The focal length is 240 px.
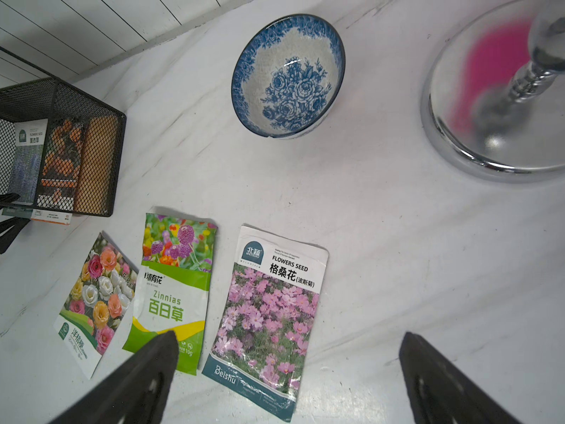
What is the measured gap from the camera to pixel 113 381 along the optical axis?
0.226 ft

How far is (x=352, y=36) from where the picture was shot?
27.2 centimetres

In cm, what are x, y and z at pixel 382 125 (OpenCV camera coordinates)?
(10.6, -8.5, 24.9)

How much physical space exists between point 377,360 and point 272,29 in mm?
330

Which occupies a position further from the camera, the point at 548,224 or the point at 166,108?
the point at 166,108

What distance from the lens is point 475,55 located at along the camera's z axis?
0.207 metres

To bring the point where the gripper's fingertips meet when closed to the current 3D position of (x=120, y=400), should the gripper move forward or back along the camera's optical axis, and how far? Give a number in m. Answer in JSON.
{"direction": "back", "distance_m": 0.030}

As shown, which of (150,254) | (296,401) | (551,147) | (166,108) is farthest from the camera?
(166,108)

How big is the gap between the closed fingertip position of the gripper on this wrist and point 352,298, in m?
0.164

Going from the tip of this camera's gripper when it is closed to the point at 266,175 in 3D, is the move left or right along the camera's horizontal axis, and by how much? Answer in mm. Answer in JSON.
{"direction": "left", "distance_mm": 24}

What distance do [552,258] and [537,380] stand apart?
9.1cm

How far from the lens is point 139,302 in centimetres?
34.1

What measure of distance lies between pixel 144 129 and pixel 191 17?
0.630 feet

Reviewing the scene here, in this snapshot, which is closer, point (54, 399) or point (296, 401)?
point (296, 401)

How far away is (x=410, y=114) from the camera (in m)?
0.240

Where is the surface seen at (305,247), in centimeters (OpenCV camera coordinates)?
(2.6, 3.7, 26.6)

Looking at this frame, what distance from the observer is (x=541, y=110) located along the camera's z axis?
185mm

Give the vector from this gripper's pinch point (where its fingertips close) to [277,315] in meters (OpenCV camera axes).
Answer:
(-0.009, 0.058, 0.174)

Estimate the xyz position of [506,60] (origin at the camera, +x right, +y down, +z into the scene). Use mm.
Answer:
(195, -122, 199)

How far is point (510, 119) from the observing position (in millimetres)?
192

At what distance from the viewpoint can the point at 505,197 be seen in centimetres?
20.3

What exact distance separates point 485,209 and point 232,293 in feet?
0.900

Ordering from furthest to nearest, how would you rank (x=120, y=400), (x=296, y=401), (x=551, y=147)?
(x=296, y=401) > (x=551, y=147) > (x=120, y=400)

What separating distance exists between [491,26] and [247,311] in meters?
0.357

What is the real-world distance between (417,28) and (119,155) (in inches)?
17.68

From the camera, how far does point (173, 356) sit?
0.095 m

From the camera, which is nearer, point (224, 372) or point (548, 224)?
point (548, 224)
